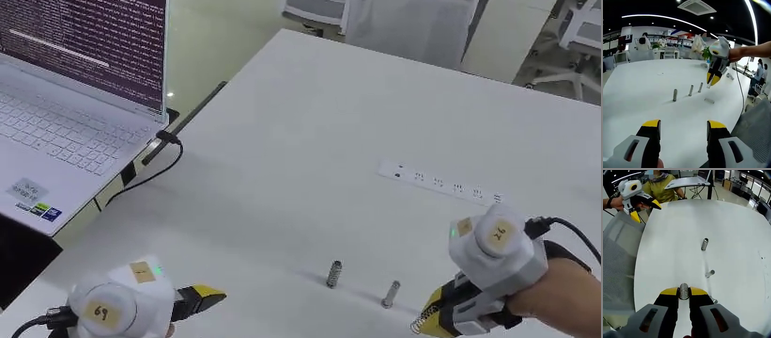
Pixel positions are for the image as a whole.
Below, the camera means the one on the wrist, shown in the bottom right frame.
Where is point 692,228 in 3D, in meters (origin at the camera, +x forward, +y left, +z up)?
(0.302, -0.024, 0.109)

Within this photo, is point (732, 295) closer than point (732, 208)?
Yes

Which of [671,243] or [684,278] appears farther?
[671,243]

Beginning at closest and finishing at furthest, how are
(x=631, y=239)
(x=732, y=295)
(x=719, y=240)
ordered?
(x=732, y=295) < (x=719, y=240) < (x=631, y=239)

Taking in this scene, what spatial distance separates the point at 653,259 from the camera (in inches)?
9.81

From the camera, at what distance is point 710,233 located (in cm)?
28.7

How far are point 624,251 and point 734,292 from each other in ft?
1.59

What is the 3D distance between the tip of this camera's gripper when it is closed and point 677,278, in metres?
0.10

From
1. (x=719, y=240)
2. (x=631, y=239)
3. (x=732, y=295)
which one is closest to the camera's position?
(x=732, y=295)

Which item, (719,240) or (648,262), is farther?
(719,240)

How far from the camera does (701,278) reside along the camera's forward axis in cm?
21.7

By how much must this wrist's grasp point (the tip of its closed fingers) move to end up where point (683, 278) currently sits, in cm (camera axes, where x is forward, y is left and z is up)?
(9.5, 0.8, -1.1)

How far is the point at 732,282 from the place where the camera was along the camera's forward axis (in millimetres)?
204

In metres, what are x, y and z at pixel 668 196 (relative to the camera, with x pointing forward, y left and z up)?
(0.724, 0.227, 0.740)

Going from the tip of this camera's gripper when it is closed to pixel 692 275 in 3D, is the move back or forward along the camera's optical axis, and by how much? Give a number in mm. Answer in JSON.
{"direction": "forward", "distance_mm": 98}

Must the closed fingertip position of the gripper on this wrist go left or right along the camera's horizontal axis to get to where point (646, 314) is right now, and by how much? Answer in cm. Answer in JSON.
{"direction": "left", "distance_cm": 3.1}

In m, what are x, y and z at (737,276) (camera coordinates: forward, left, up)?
(0.210, -0.181, -0.078)

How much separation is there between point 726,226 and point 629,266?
50.5 cm

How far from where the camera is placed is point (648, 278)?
222mm

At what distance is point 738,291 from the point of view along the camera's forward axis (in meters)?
0.19

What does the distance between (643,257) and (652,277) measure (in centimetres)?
9.1

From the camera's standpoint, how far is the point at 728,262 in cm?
23.4

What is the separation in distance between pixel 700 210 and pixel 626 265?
47.6 cm

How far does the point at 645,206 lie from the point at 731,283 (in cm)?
42.2

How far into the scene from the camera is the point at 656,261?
24.6 cm

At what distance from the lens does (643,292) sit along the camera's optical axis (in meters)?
0.20

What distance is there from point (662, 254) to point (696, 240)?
13.4 cm
